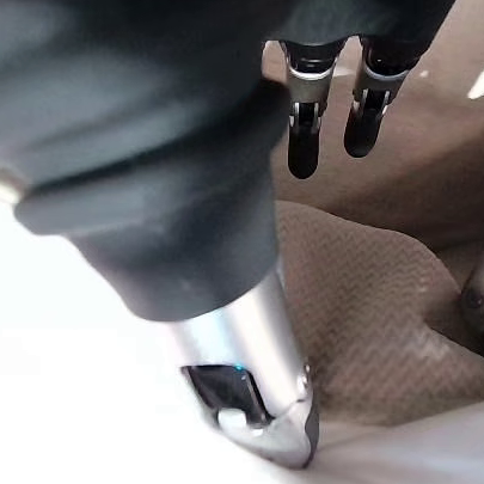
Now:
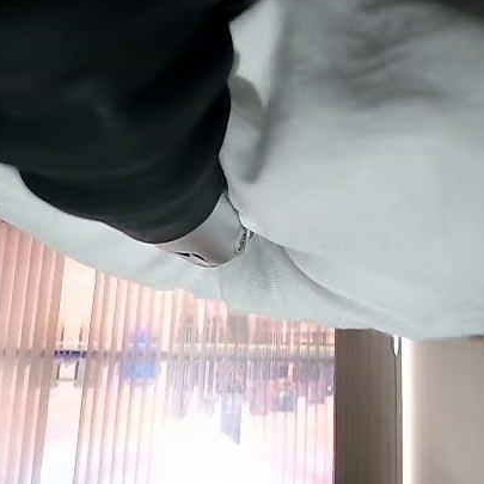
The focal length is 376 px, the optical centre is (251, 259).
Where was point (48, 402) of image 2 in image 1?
out of view
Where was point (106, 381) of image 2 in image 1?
out of view
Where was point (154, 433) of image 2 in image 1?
out of view
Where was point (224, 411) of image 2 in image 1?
out of view
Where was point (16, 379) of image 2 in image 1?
out of view
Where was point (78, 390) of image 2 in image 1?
out of view
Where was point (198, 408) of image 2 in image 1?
out of view
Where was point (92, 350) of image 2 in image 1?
out of view
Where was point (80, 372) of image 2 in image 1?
out of view
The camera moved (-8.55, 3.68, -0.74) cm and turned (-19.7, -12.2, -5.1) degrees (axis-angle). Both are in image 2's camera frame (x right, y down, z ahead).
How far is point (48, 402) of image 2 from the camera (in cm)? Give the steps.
In image 1: out of view, so can't triangulate
Depth: about 169.5 cm
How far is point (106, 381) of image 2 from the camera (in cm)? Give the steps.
In image 1: out of view, so can't triangulate
Depth: about 172.7 cm
